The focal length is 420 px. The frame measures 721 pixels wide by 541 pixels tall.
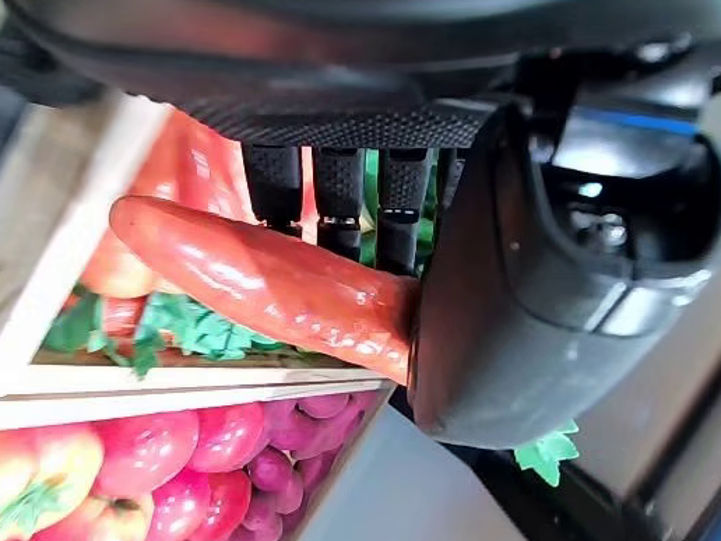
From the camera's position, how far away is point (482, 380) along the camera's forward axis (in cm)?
7.4

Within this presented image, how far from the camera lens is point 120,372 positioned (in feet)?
0.773

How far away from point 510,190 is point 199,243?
0.077 m

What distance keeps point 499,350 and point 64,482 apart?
0.271 metres

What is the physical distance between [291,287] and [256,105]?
0.049m

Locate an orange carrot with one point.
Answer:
[256, 283]

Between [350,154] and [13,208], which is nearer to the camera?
[350,154]

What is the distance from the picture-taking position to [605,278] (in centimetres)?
4.7

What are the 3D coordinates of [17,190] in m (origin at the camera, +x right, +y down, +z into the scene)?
(-0.145, -0.034, 0.184)

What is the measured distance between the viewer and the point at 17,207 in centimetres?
18.4

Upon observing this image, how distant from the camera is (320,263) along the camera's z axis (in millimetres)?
107

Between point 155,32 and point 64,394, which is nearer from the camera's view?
point 155,32

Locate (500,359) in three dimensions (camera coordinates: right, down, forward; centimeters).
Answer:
(2.2, 1.4, 6.6)

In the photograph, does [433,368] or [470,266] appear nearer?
[470,266]

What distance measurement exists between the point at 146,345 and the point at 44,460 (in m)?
0.072

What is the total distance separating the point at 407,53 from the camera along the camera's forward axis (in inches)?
1.88

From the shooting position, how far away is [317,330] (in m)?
0.103

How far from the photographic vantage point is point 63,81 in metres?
0.179
